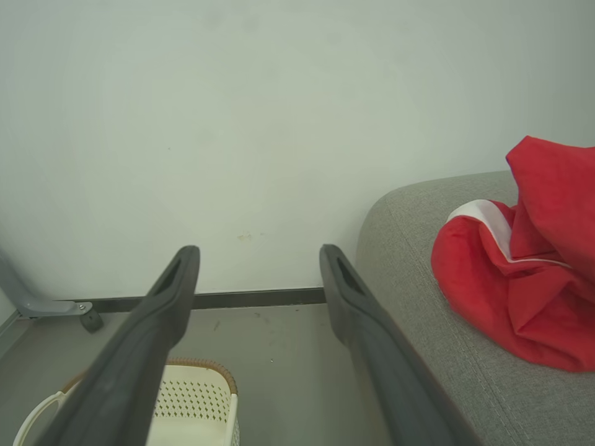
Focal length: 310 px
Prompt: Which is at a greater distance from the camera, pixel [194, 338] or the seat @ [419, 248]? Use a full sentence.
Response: Comparing the seat @ [419, 248] and pixel [194, 338], the more distant object is pixel [194, 338].

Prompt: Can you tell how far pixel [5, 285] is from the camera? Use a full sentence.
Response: Pixel [5, 285] has a depth from the camera of 683 millimeters.

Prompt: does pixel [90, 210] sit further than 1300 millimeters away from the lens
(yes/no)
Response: No

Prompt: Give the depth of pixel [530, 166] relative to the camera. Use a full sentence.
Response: Looking through the camera, pixel [530, 166] is about 242 millimeters away.

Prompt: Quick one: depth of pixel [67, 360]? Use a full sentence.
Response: The range from the camera to pixel [67, 360] is 661 millimeters.

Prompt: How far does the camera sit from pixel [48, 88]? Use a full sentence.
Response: From the viewpoint of this photo, pixel [48, 88] is 522 millimeters away.

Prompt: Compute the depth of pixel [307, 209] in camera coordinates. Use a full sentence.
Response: Pixel [307, 209] sits 632 millimeters from the camera.

